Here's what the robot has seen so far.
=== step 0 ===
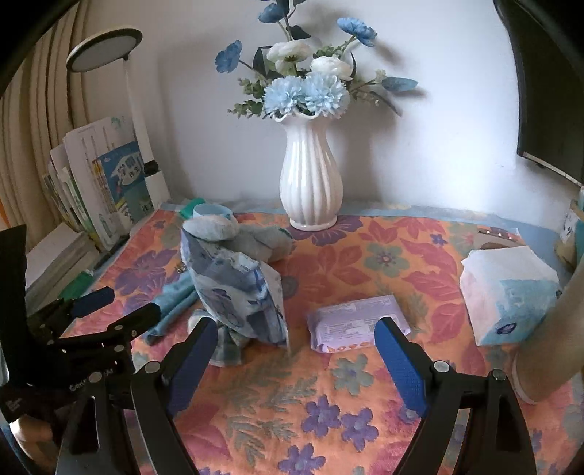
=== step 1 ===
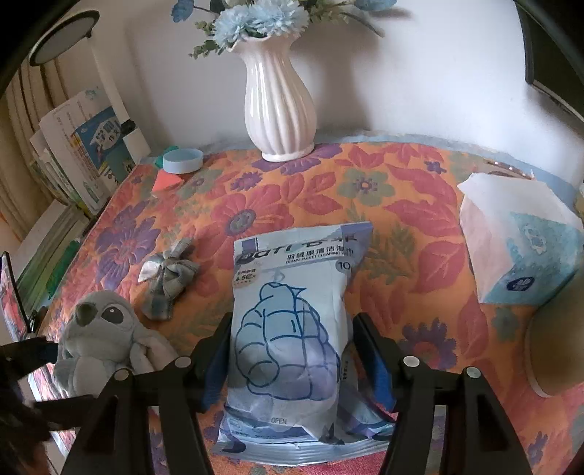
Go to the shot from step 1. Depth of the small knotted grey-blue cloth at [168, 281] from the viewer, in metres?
0.159 m
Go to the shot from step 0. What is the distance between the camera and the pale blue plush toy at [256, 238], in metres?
0.214 m
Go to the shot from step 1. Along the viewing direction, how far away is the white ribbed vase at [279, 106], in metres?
0.210 m
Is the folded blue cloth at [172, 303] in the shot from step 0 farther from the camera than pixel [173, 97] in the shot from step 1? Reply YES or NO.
NO
